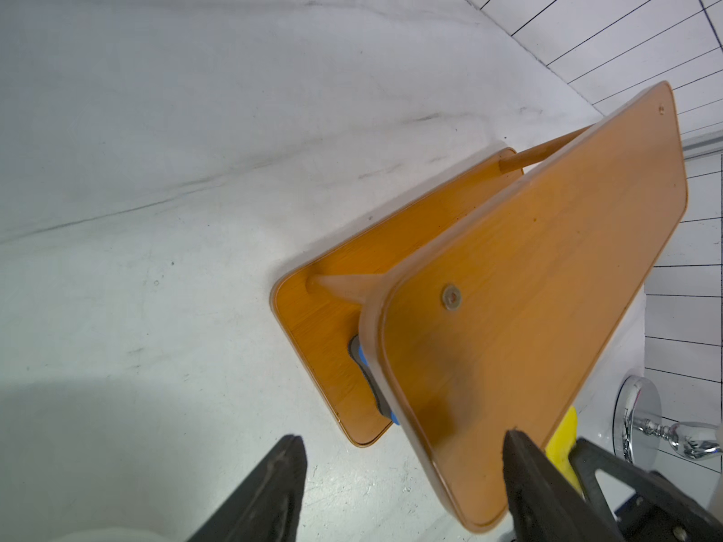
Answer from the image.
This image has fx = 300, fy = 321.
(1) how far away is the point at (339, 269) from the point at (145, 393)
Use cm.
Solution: 12.9
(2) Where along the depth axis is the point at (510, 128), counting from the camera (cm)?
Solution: 33.7
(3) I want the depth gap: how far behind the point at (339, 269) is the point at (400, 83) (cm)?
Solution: 3.7
